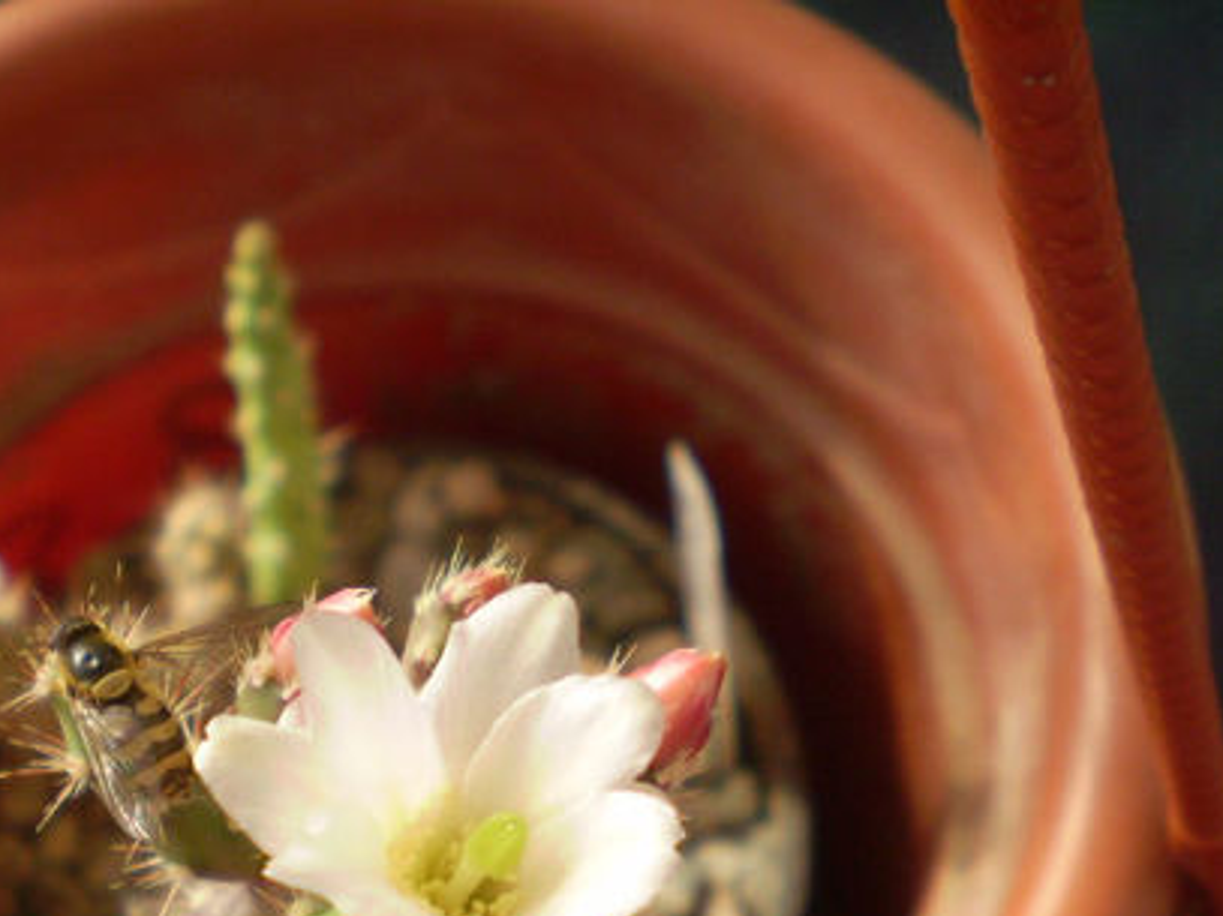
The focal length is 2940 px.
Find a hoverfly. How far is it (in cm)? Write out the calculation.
Position in the image: (139, 707)
Endpoints: (52, 812), (250, 611)
Span in the image = √((250 - 52)² + (812 - 611)²) = 282 px
Real span ≈ 1.2 cm
Depth = focal length · real span / span in the image = 2940 · 1.2 / 282 = 12.5 cm
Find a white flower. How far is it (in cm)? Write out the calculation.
Position in the image: (461, 803)
Endpoints: (220, 719), (653, 887)
Span in the image = √((653 - 220)² + (887 - 719)²) = 464 px
Real span ≈ 1.9 cm
Depth = focal length · real span / span in the image = 2940 · 1.9 / 464 = 12.0 cm
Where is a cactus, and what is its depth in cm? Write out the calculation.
Position in the image: (274, 424)
Endpoints: (253, 220), (292, 599)
Span in the image = √((292 - 253)² + (599 - 220)²) = 381 px
Real span ≈ 2.3 cm
Depth = focal length · real span / span in the image = 2940 · 2.3 / 381 = 17.7 cm
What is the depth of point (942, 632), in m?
0.184
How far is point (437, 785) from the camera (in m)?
0.123
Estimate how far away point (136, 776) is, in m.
0.128
